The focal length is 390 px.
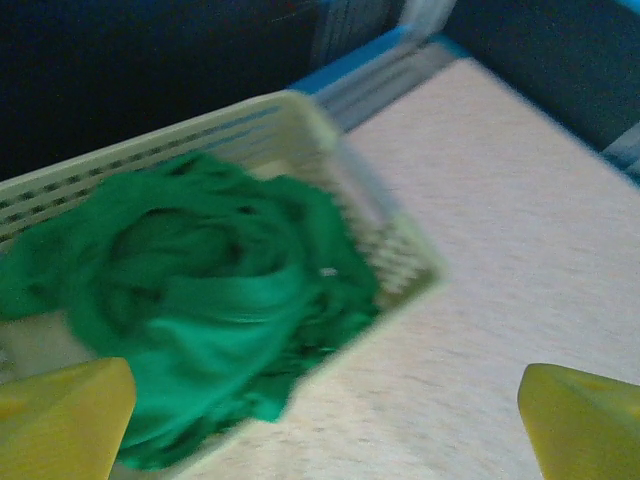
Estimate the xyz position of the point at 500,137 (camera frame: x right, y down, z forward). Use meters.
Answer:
(0.225, -0.127, 0.481)

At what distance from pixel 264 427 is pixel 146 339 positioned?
0.132 metres

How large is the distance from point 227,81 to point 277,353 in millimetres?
283

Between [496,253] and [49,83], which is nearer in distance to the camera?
[49,83]

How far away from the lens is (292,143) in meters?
0.365

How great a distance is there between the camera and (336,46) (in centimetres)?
47.4

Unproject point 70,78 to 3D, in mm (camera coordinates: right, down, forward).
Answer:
(-180, -116, 278)

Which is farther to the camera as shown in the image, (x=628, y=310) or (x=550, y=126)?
(x=550, y=126)

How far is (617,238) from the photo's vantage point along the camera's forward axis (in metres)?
0.439

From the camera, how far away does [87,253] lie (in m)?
0.257

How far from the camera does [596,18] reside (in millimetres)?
447

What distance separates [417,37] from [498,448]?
53.0 centimetres

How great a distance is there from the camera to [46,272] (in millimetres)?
255

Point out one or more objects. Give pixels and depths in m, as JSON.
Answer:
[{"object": "shirt", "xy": [200, 300], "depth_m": 0.209}, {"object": "basket", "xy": [250, 115], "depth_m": 0.328}]

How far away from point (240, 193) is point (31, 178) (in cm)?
13.6

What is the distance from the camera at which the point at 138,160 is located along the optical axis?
0.294 m

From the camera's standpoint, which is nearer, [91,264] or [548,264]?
[91,264]

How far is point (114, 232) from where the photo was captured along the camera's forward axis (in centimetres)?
26.4
